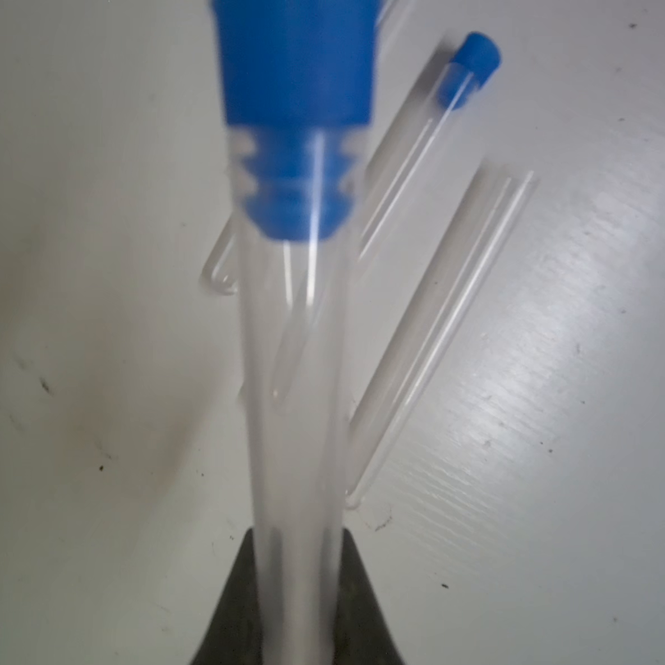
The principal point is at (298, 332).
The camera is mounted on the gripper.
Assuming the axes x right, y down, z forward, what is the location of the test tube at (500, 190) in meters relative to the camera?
(0.082, -0.056, 0.153)
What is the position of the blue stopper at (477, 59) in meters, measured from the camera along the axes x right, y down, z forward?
(0.065, -0.095, 0.137)
